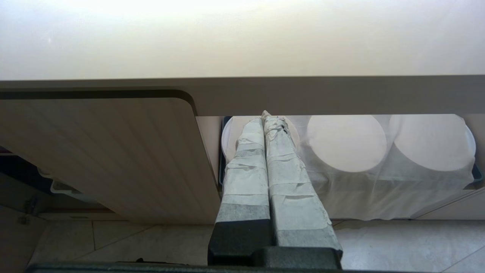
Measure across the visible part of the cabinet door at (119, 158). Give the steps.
Physical span ≈ 39.7 cm
Edge pixels: (22, 158), (207, 158)
Span in pixels = 207 - 22 = 185 px
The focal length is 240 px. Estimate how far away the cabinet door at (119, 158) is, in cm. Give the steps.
Distance = focal length × physical span / span in pixels = 240 × 39.7 / 185 = 51.5 cm
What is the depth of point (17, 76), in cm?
32.6
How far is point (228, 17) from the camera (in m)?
0.385
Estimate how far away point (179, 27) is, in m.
0.374
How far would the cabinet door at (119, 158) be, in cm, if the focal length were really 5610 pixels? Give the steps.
Distance = focal length × physical span / span in pixels = 5610 × 39.7 / 185 = 1203.9 cm
